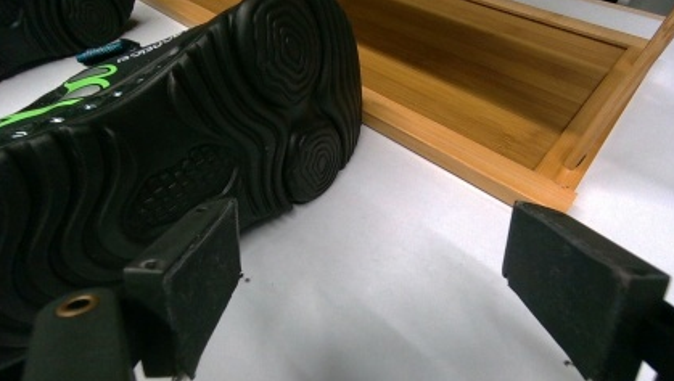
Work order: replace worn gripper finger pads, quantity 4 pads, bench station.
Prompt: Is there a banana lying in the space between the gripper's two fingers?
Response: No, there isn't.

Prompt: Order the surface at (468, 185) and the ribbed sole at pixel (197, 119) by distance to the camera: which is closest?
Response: The ribbed sole at pixel (197, 119) is closest.

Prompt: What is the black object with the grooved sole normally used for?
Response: It is worn on the foot to protect and cushion it while walking.

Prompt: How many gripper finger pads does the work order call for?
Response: 4 pads

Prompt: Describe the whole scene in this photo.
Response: A black shoe with a grooved sole and bright green markings lies tipped on its side on a white surface, with part of another dark shoe behind it. A light brown wooden rack or tray stands at the top right. Two dark gripper fingers reach in from the lower left and lower right.

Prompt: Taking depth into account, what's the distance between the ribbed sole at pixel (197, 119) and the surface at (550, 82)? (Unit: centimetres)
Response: Just about 23.2 centimeters.

